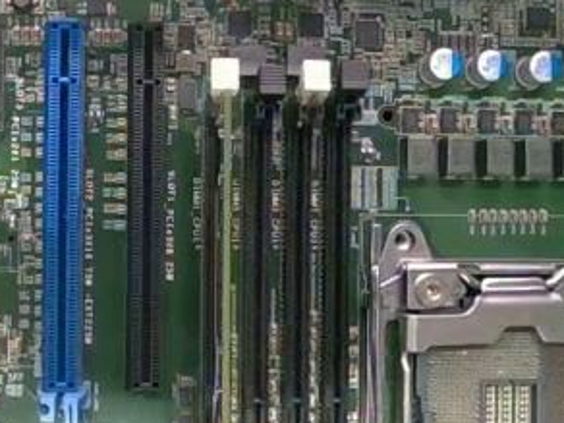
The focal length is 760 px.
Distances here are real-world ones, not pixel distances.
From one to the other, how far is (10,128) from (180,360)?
0.074 metres

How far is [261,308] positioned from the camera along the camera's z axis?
198 mm

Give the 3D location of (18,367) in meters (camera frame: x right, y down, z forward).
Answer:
(-0.067, 0.040, 0.187)

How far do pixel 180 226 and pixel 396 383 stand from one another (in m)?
0.070

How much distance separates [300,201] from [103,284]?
5.5 cm

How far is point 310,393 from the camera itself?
0.200m

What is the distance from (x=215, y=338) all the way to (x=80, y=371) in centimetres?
3.5

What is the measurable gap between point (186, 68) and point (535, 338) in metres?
0.116

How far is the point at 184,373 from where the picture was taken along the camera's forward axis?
195 mm

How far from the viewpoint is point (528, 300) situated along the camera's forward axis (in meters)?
0.205

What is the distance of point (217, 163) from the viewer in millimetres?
196

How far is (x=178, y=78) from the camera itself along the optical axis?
7.69 inches

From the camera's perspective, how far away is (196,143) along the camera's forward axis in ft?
0.642

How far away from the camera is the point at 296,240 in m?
0.199

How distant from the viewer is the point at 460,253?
20.9 centimetres

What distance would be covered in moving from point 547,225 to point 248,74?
0.090 m

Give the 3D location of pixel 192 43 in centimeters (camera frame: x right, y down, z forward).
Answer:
(-2.3, -4.3, 19.5)

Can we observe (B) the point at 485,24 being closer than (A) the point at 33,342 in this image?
No

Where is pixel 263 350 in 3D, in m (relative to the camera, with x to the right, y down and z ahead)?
(-0.005, 0.036, 0.197)
